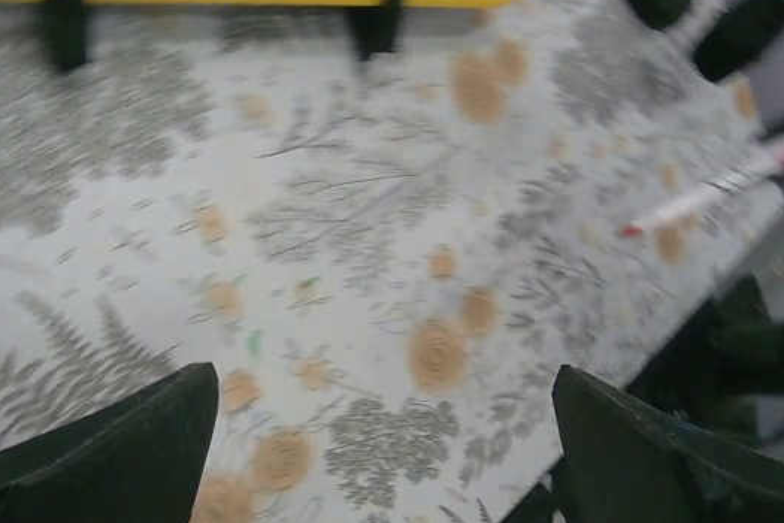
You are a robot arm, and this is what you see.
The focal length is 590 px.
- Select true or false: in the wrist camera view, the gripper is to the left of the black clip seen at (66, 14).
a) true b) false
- b
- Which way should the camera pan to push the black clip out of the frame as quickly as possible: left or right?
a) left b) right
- b
